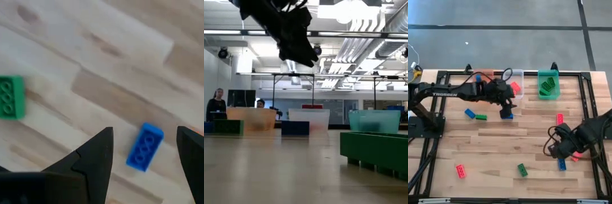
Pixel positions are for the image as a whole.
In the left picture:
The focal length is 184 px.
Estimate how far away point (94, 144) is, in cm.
8.1
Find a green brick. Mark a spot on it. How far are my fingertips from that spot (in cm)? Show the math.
Where the fingertips would meet: at (147, 133), depth ≈ 10.9 cm
Green brick: at (8, 97), depth ≈ 26.7 cm
Forward = object depth - fingertip depth = 26.7 - 10.9 = 15.8 cm
Right of the fingertips ≈ -18.9 cm
Down from the fingertips ≈ -2.6 cm
Total distance = √(forward² + right² + down²) = √(15.8² + (-18.9)² + (-2.6)²) = 24.8 cm
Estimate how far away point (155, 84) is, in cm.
26.5
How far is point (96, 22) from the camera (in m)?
0.252
